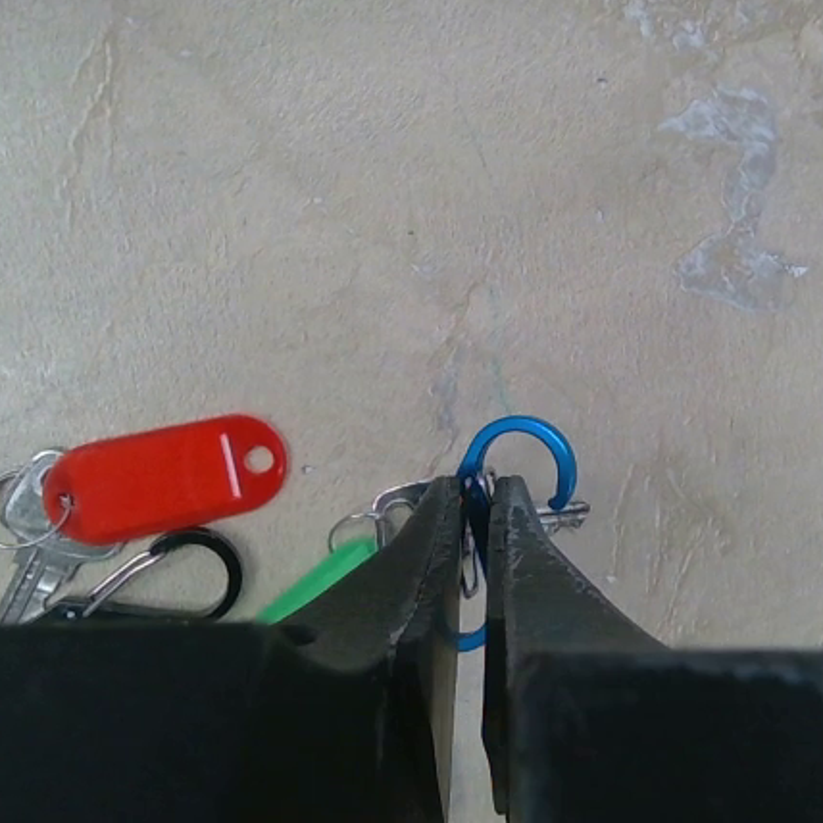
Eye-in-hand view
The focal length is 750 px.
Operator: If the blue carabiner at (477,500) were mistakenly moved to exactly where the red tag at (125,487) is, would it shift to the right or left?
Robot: left
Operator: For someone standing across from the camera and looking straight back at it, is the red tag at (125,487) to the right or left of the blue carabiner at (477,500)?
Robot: right
